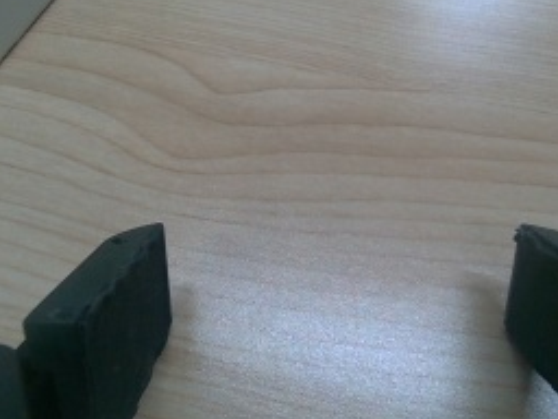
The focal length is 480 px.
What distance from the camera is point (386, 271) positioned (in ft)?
0.369

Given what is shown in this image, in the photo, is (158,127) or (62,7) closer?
(158,127)

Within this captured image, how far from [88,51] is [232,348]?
0.347ft

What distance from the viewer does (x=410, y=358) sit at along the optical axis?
0.102 metres

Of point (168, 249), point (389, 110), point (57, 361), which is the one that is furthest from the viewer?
point (389, 110)

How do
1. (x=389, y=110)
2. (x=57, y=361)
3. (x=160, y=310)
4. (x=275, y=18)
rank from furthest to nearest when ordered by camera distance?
(x=275, y=18) → (x=389, y=110) → (x=160, y=310) → (x=57, y=361)

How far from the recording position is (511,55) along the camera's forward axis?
146 millimetres

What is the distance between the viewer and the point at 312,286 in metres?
0.111

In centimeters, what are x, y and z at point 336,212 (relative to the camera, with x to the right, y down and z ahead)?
(1.5, 0.1, 12.1)

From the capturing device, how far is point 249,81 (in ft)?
0.472

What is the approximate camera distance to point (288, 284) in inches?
4.38

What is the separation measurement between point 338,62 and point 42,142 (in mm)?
89

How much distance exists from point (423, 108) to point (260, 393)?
0.091m

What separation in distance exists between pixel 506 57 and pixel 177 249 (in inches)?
4.52

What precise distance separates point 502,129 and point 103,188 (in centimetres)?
11.1

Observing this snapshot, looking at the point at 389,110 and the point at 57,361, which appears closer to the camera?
the point at 57,361

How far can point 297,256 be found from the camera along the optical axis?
115 millimetres

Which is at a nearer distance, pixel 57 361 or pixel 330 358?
pixel 57 361

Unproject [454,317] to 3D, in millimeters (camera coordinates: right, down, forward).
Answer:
(40, 25, 106)

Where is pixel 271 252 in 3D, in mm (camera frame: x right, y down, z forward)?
(-2, 10, 116)

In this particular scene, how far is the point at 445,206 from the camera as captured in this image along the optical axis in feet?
0.398

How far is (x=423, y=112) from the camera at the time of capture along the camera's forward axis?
0.136 metres

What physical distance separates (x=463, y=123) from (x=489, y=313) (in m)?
0.056
